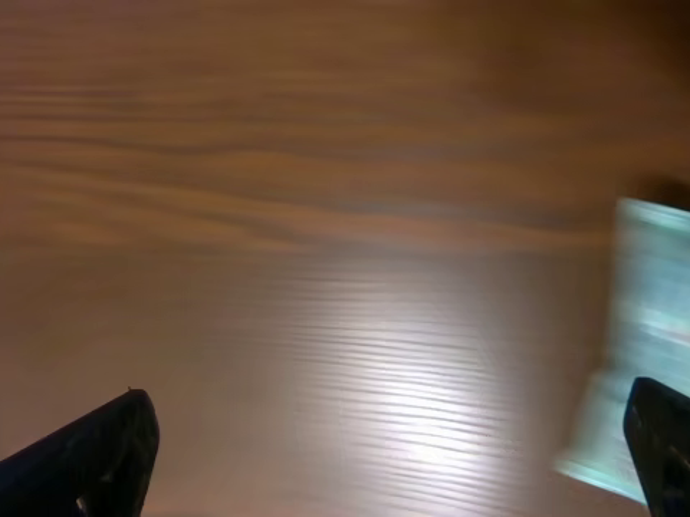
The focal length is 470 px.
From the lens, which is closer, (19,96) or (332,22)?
(332,22)

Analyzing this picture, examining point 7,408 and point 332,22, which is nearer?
point 332,22

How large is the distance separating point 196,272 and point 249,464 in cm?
12.1

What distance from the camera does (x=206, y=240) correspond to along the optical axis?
25.8cm

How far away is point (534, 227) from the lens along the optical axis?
0.198m

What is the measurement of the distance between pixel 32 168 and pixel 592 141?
1.004ft

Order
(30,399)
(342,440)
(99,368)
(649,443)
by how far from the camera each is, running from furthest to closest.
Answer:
(30,399) > (99,368) > (342,440) > (649,443)

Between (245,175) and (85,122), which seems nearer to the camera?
(245,175)

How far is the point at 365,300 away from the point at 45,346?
229 millimetres

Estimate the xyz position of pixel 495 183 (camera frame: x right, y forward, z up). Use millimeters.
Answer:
(66, 199, 33)

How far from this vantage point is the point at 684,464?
74mm

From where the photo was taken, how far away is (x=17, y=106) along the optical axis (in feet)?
0.928

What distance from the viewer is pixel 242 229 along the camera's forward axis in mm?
249

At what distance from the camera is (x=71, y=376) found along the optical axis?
12.62 inches

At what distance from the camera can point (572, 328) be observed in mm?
201

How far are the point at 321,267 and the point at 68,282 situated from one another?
17.2cm

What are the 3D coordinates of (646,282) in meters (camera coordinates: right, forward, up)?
(0.122, 0.179, -0.010)

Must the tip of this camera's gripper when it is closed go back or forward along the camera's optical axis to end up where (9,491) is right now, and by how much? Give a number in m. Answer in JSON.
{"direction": "back", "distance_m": 0.030}

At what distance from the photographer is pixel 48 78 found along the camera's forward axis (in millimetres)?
270

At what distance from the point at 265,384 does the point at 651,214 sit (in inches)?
8.24

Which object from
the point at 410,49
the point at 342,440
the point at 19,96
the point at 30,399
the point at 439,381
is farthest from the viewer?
the point at 30,399

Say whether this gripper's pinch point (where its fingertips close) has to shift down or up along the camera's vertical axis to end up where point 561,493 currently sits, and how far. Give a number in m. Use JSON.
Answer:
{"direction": "down", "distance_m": 0.081}

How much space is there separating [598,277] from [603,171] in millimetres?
45

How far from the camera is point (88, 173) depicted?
0.276 meters

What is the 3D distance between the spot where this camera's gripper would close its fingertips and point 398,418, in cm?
15.6

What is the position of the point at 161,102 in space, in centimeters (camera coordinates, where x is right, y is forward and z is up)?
(-9.4, 24.9, 8.1)

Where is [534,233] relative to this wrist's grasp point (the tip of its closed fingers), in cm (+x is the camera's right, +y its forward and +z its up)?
(7.6, 10.3, 4.6)
